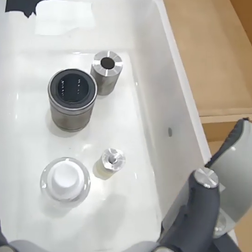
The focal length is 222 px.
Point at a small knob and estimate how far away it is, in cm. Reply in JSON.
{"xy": [111, 160], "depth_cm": 22.7}
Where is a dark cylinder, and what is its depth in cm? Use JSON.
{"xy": [73, 103], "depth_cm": 22.4}
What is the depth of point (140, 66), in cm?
31.7
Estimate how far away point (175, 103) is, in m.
0.226
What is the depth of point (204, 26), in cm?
37.7
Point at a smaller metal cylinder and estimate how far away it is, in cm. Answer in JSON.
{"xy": [106, 71], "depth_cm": 26.3}
